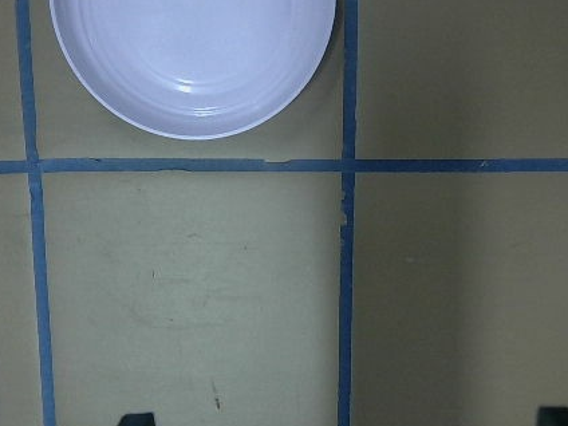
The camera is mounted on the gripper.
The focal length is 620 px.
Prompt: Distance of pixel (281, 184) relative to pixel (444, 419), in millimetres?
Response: 234 mm

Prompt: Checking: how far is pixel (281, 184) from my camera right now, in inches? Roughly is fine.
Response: 19 in

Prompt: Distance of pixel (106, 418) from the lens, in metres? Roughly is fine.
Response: 0.52 m

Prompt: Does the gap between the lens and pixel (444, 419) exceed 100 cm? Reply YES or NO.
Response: NO

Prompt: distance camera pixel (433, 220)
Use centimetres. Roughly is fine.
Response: 48 cm

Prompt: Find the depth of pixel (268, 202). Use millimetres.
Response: 480 mm

